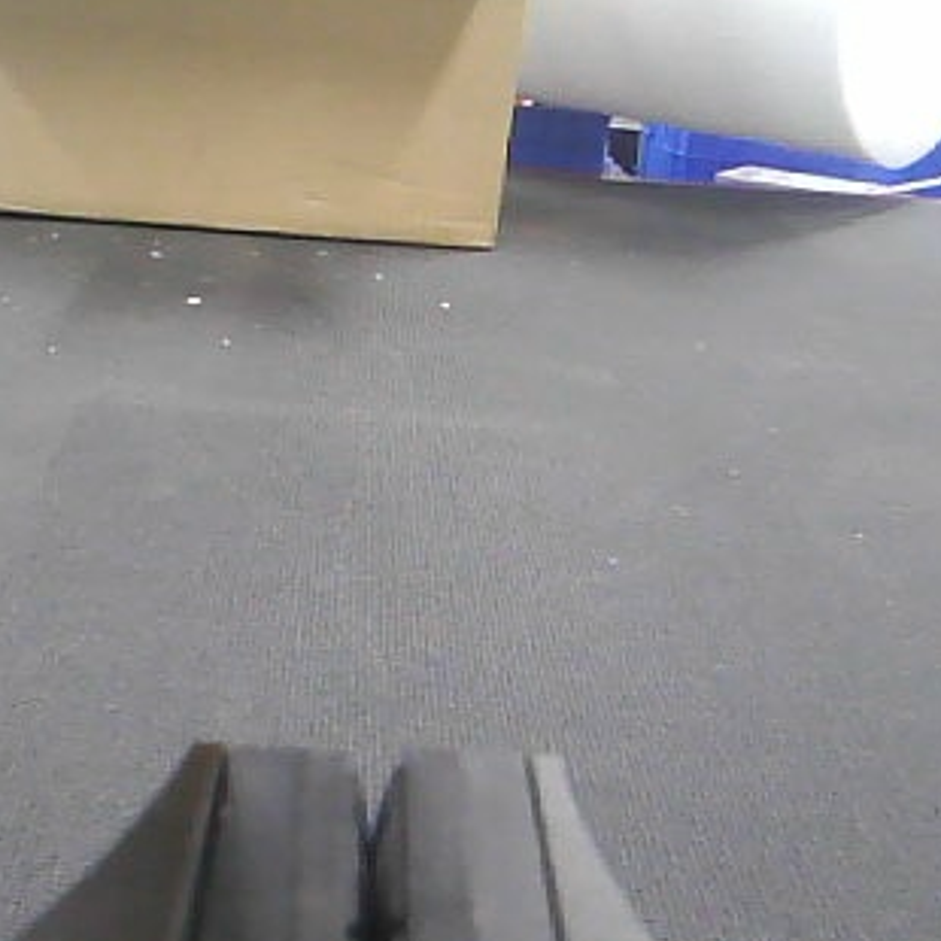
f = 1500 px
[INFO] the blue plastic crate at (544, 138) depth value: 1.32 m
